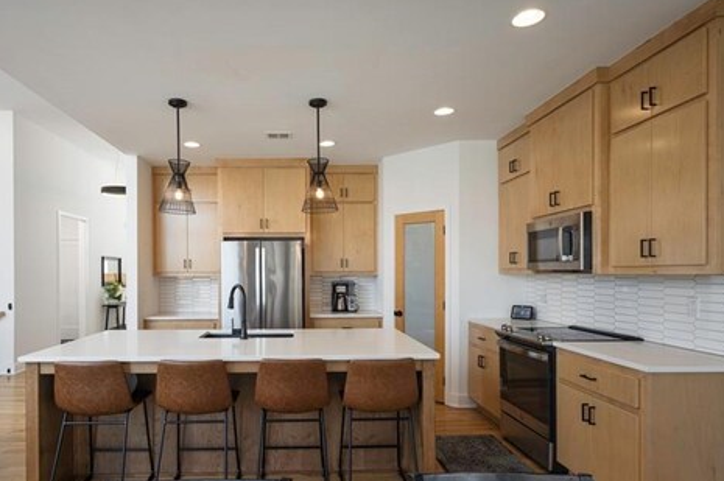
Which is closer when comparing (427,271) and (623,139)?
(623,139)

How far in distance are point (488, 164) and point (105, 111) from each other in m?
3.47

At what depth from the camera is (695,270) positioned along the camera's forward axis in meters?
2.41

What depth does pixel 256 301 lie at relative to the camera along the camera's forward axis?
4524mm

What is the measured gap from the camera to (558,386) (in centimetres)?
289

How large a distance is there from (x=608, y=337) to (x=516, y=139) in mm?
1884

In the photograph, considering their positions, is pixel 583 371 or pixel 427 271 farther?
pixel 427 271

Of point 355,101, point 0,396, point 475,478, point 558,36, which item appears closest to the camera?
point 475,478

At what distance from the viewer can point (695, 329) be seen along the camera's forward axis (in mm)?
2750

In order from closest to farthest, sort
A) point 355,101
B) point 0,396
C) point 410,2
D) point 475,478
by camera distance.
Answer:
point 475,478, point 410,2, point 355,101, point 0,396

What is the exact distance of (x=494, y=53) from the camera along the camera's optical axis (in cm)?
276

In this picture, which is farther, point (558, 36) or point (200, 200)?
point (200, 200)

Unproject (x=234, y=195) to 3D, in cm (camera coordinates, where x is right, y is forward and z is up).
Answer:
(-143, 482, 49)

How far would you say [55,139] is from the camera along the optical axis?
6139mm

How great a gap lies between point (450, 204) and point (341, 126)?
54.4 inches

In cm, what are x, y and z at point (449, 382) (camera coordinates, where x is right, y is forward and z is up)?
(84, 446, -142)

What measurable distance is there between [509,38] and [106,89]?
8.34 ft

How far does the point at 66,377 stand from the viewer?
7.17 feet

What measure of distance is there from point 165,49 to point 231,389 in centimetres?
195

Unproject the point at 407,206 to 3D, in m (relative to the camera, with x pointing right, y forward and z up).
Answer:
(0.45, 4.89, 0.35)

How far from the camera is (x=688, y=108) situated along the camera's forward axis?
248 cm

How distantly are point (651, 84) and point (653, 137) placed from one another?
0.29 m

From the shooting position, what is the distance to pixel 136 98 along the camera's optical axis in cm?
311
